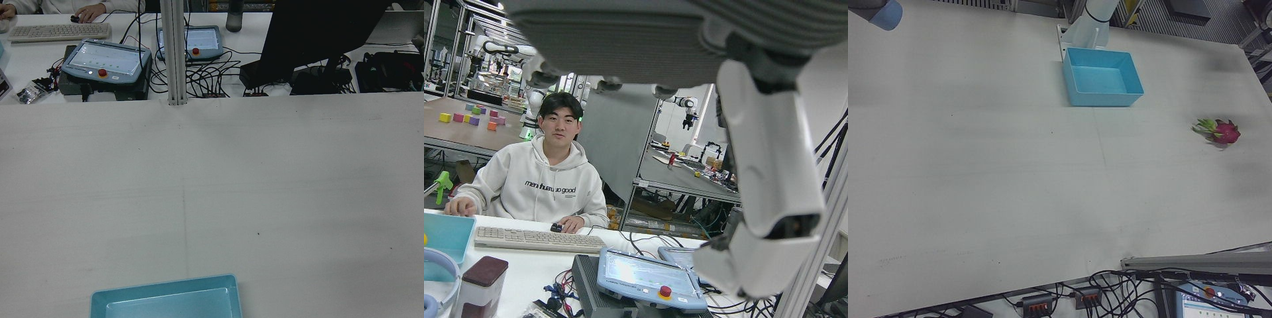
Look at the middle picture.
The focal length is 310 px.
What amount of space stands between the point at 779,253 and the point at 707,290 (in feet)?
3.520

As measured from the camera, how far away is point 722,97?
9.3 cm

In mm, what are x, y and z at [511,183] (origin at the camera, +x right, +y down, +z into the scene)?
(-565, 115, 1379)

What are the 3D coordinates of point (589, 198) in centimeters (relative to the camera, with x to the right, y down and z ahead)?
(-23.8, 20.5, 152.0)

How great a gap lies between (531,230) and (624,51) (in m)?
1.131

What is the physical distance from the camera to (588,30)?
88mm

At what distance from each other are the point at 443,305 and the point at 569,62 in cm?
63.0

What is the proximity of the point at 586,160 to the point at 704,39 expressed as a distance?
1.509m

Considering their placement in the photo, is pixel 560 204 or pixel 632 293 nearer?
pixel 632 293

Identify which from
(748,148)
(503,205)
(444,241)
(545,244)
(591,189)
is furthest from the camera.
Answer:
(591,189)

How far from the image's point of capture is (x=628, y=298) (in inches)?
30.68

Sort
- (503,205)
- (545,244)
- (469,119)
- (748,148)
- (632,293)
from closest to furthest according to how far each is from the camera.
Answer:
(748,148) → (632,293) → (545,244) → (503,205) → (469,119)

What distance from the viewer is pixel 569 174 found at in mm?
1484

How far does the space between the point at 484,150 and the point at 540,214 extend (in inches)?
35.81

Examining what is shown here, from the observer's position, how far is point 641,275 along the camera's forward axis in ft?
2.782

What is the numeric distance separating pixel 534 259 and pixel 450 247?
23.6 cm

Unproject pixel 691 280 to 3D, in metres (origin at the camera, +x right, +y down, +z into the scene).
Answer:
(0.161, 0.361, 0.900)

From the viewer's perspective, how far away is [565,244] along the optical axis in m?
1.063

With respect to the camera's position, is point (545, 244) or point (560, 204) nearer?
point (545, 244)

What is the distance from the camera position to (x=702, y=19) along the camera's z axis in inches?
3.20

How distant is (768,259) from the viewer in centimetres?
8.8

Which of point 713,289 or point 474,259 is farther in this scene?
point 713,289

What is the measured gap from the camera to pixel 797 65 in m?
0.077
